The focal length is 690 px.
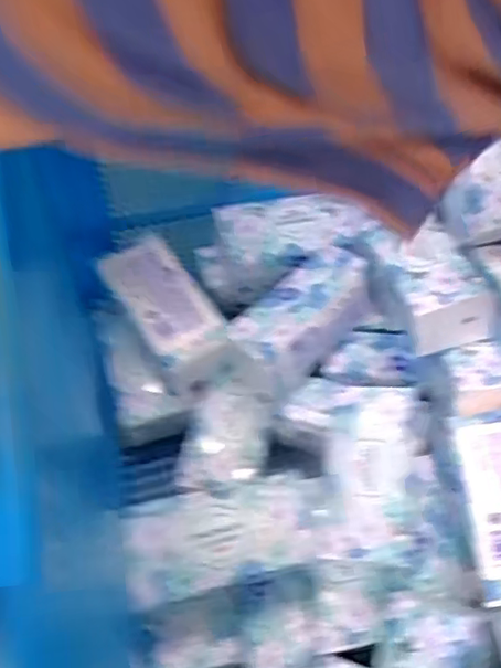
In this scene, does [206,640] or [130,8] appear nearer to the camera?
[130,8]

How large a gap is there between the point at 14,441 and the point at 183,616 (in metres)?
0.28

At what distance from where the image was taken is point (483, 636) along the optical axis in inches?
22.97

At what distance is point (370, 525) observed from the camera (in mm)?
660

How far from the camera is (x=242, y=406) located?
0.81 m

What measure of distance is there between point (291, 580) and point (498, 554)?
0.21 metres

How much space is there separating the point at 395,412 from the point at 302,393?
0.441 ft

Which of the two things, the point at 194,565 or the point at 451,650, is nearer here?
the point at 451,650

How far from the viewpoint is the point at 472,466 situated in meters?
0.63

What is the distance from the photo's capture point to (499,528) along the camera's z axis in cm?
60.1

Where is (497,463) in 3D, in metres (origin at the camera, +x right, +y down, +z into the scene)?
(0.232, 0.121, 0.625)

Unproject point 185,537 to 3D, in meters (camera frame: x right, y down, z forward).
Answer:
(-0.059, 0.191, 0.654)

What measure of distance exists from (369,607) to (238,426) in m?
0.24

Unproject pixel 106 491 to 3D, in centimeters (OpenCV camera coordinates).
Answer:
(-16.3, 18.1, 80.6)

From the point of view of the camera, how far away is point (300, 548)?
64.4cm

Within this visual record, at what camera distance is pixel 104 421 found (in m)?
0.81

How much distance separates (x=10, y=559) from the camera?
78.9 cm

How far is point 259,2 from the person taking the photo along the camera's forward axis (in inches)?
4.77

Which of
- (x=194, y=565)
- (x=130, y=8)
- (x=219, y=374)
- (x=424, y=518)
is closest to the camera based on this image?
(x=130, y=8)

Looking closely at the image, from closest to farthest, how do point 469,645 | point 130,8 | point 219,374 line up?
point 130,8 → point 469,645 → point 219,374

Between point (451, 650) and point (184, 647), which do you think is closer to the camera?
point (451, 650)

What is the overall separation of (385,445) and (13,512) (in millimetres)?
427

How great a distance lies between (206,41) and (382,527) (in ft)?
1.98
